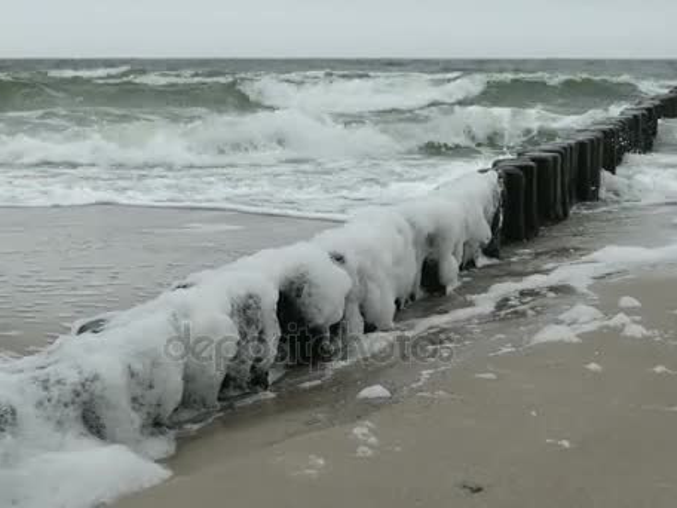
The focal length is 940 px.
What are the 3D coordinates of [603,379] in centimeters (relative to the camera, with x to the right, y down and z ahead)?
(87, 41, 312)

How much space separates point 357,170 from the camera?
10832 mm

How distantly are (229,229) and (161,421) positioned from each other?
160 inches

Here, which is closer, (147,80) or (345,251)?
(345,251)

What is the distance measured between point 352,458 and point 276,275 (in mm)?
1014

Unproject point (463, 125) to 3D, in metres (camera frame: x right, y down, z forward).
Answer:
(2.11, -2.16, 15.93)

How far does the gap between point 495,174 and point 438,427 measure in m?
3.17

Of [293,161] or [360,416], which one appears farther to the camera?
[293,161]

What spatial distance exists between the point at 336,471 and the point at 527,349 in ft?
4.39

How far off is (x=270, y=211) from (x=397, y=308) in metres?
3.45

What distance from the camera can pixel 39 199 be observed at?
8551mm

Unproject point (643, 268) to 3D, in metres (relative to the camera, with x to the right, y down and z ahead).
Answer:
(1.58, 0.07, 4.94)

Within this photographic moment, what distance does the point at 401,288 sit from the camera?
14.0 ft

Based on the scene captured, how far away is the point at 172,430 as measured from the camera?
2.81 metres

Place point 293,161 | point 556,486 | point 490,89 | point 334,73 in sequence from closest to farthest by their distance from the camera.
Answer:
point 556,486 → point 293,161 → point 490,89 → point 334,73

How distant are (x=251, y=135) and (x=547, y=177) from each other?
862 cm

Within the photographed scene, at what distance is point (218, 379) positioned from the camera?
301 cm

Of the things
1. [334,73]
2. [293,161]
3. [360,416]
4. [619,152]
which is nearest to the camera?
[360,416]

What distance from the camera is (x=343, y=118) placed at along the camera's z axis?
18.3 metres

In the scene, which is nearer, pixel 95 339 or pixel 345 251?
pixel 95 339

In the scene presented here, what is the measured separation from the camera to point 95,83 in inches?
943

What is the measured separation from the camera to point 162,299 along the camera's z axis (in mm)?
3067

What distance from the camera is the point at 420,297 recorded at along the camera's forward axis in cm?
457
